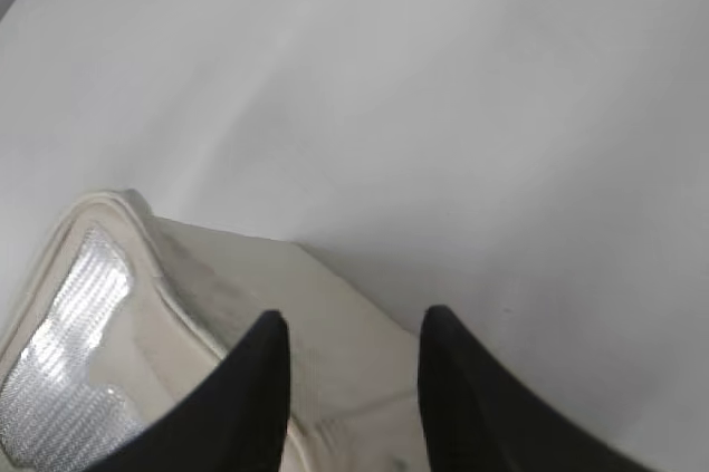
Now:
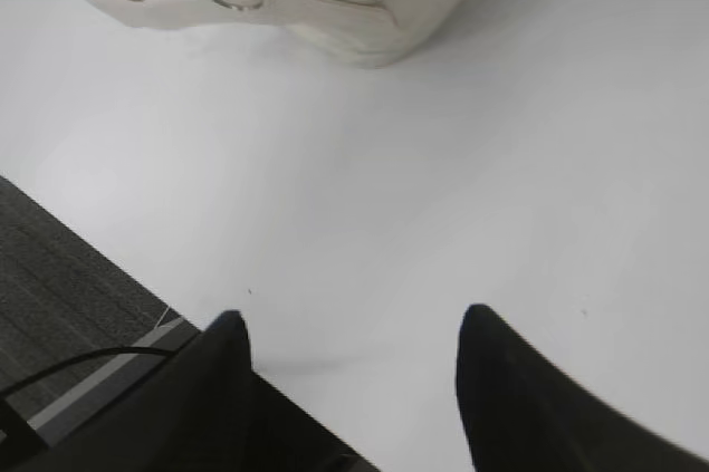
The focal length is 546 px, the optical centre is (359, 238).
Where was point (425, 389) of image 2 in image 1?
out of view
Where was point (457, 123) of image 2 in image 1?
out of view
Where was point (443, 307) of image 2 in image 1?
out of view
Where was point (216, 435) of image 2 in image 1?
on the gripper
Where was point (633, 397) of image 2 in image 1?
out of view
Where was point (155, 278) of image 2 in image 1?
out of view
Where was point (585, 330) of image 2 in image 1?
out of view
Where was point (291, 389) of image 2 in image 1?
out of view
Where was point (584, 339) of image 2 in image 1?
out of view
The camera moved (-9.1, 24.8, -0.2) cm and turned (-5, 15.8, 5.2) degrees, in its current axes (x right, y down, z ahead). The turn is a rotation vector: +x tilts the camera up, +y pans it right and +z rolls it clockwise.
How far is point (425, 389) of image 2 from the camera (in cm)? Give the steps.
Match in image 1: out of view, so can't triangulate
Depth by eye ≈ 26.9 cm
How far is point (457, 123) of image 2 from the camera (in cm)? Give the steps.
Match in image 1: out of view, so can't triangulate
Depth by eye ≈ 27.0 cm
